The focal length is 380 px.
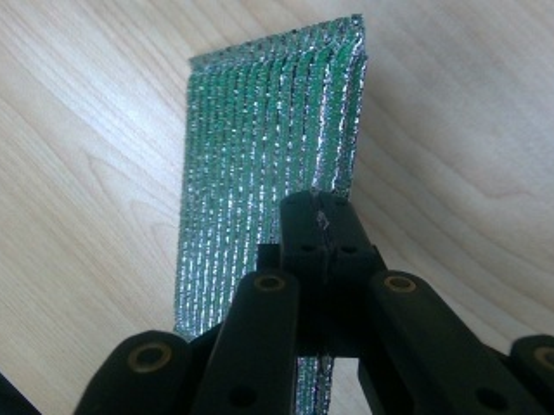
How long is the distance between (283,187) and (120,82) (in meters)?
0.102

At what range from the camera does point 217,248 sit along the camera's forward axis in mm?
163

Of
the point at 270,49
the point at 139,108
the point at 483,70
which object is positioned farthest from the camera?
the point at 139,108

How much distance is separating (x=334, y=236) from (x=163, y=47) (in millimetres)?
133

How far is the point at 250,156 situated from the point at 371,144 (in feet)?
0.182

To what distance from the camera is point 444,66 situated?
0.155 meters

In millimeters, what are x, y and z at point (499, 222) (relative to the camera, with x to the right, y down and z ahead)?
(95, 6, 160)

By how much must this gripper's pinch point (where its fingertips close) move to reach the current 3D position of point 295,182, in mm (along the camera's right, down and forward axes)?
(-2, -15, 14)

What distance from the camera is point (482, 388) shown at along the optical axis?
0.049 meters

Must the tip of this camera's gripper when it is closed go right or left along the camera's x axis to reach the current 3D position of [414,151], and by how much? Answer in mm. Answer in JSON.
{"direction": "right", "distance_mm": 51}

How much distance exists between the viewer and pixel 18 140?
18.6cm

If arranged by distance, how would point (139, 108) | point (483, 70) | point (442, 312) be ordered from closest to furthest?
point (442, 312)
point (483, 70)
point (139, 108)

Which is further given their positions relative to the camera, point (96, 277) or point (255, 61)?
point (96, 277)

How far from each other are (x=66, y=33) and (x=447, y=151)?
182 mm

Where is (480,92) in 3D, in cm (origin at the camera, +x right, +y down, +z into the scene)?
(8.4, -4.7, 15.5)

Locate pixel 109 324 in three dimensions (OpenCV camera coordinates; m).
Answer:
(-0.086, 0.060, 0.192)

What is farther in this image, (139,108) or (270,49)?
(139,108)

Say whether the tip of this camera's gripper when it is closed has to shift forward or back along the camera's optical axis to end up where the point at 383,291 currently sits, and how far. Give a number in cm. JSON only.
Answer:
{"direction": "back", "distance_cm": 4.1}

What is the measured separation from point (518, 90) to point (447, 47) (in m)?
0.034

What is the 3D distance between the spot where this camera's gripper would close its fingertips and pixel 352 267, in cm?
3.5

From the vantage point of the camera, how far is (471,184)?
160 mm

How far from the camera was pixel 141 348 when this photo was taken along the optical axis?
0.059 metres

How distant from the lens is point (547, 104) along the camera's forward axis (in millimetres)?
152

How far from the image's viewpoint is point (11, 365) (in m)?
0.204

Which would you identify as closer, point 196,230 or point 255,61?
point 255,61

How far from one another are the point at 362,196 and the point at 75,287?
0.151m

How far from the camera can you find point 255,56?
0.455 feet
